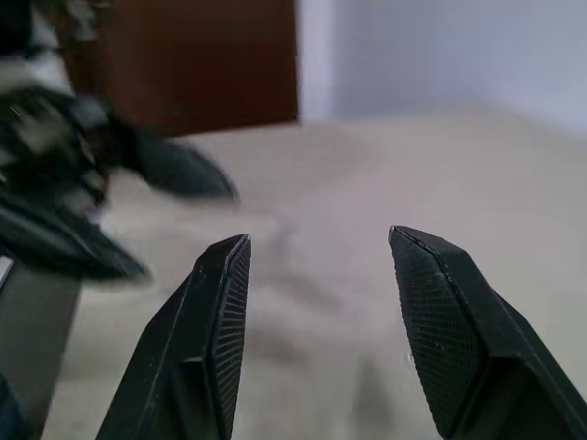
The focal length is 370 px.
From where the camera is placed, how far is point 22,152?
0.135 metres

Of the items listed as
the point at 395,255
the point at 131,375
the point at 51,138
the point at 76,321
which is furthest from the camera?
the point at 76,321

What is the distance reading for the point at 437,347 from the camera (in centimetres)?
7.4

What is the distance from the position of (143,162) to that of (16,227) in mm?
73

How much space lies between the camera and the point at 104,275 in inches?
4.38

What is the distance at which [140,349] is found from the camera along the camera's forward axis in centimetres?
6.3

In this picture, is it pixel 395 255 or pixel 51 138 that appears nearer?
pixel 395 255

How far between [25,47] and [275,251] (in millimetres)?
245

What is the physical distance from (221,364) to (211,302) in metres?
0.011

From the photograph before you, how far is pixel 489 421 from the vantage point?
0.209 ft

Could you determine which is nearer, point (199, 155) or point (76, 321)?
point (199, 155)

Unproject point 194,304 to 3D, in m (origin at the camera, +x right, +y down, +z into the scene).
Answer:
(-0.019, 0.016, 0.069)

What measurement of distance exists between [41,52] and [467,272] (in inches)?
7.04

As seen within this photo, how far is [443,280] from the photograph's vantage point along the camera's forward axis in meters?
0.072

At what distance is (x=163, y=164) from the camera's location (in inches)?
6.67

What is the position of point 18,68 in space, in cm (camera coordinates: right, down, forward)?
(-10.9, -6.0, 14.2)

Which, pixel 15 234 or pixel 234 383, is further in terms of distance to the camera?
pixel 15 234

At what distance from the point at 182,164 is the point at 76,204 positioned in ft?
0.159

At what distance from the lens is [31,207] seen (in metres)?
0.115

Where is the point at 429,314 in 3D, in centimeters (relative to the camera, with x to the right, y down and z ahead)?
(2.9, 2.0, 7.7)

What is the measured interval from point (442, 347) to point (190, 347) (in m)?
0.048

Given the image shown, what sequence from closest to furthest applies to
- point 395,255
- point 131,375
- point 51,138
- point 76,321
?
point 131,375
point 395,255
point 51,138
point 76,321

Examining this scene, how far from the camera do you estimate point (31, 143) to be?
139 mm
